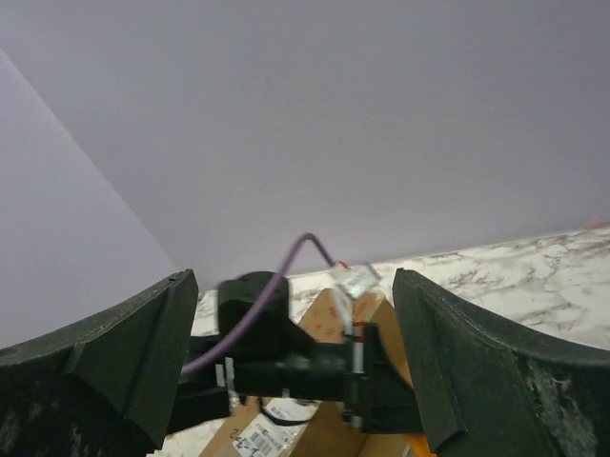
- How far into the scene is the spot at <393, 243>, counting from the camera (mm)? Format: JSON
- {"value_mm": 892}
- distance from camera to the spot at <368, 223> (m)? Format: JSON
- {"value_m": 0.878}
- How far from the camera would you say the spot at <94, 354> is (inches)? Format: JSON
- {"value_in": 3.2}
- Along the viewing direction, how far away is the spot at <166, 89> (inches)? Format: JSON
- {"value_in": 32.1}
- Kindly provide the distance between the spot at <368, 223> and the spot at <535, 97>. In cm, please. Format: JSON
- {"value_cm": 40.7}
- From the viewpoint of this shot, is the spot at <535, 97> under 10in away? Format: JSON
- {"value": false}
